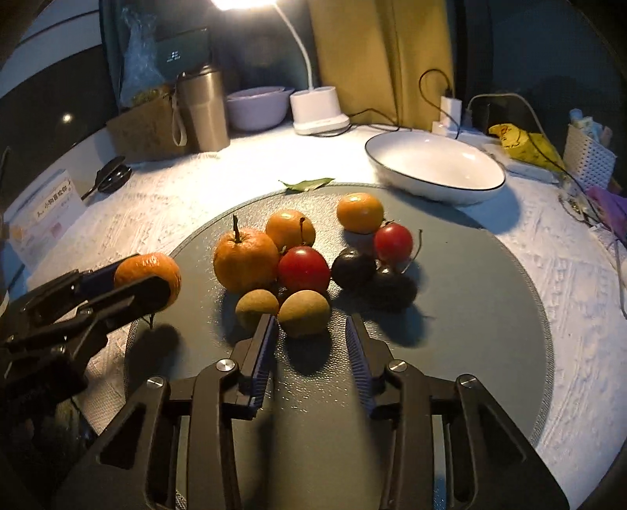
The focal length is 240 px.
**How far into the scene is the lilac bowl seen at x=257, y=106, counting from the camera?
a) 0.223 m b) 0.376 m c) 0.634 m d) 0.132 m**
b) 0.376 m

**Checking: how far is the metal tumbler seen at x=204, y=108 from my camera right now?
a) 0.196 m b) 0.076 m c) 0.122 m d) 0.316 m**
d) 0.316 m

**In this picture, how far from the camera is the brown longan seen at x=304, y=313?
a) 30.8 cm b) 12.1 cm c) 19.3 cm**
b) 12.1 cm

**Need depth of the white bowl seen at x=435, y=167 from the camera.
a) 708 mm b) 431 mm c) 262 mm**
c) 262 mm

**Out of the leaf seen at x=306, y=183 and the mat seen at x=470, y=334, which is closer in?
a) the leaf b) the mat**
b) the mat

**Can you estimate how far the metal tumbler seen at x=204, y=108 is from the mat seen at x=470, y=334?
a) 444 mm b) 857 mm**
a) 444 mm

